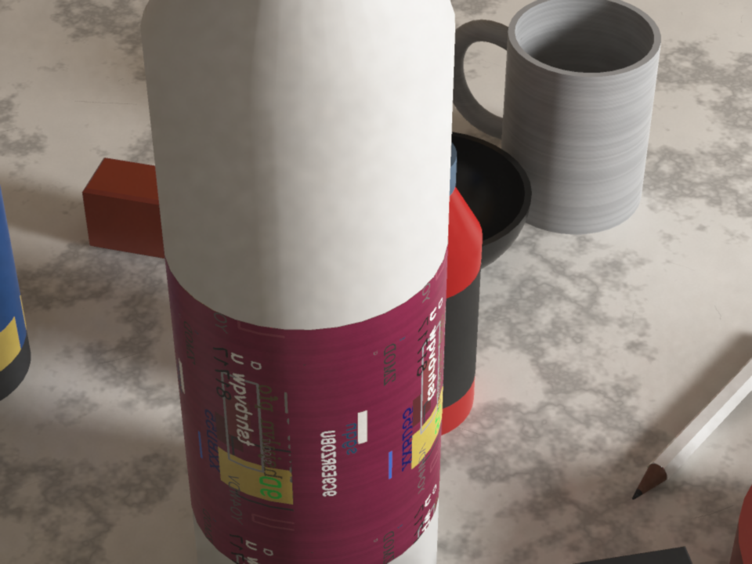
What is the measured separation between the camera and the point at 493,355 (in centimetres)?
71.3

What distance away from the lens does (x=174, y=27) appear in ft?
1.493

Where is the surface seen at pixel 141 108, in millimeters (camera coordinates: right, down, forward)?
(-116, -86, 846)

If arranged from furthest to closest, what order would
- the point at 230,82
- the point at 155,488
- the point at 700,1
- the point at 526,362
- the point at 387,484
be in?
the point at 700,1 → the point at 526,362 → the point at 155,488 → the point at 387,484 → the point at 230,82

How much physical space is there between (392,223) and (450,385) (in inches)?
7.49

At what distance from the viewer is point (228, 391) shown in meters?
0.522

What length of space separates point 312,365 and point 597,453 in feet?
0.658

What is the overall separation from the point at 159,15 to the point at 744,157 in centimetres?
42.4

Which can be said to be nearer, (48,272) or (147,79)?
(147,79)

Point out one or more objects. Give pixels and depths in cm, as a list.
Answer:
- block (124,208): 74.4 cm

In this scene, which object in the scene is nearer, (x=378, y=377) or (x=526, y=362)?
(x=378, y=377)

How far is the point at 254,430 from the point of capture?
52.8cm

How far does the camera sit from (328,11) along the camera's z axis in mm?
440

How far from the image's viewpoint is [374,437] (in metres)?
0.533

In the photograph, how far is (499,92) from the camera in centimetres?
85.7

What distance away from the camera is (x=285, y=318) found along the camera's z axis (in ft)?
1.618

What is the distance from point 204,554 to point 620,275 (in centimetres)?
24.8

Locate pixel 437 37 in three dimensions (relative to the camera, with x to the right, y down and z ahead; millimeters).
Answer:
(17, -66, 463)
